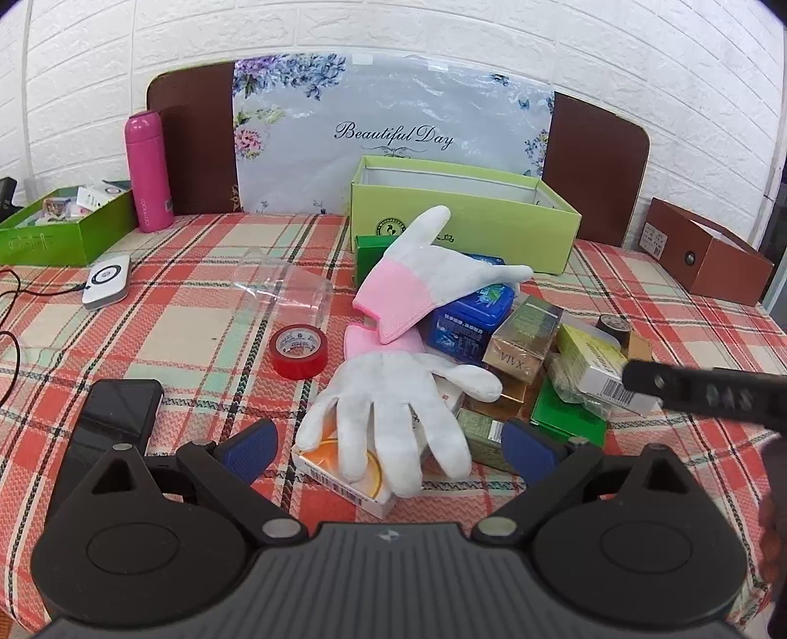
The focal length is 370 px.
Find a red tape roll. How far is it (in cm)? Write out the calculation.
Position in the image: (299, 349)
Endpoints: (270, 354), (327, 349)
Span in the image = √((327 − 270)² + (354 − 349)²) = 57 px
Physical span ≈ 4.5 cm
Depth = focal length × physical span ÷ span in the image = 370 × 4.5 ÷ 57 = 29.2 cm
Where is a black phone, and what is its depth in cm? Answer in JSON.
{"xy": [112, 418], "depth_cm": 20.8}
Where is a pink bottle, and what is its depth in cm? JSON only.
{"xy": [147, 172], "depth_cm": 42.6}
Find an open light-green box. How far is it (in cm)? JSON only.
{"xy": [463, 217], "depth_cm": 39.5}
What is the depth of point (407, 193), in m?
0.38
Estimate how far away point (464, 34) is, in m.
0.40
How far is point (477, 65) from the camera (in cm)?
42.9
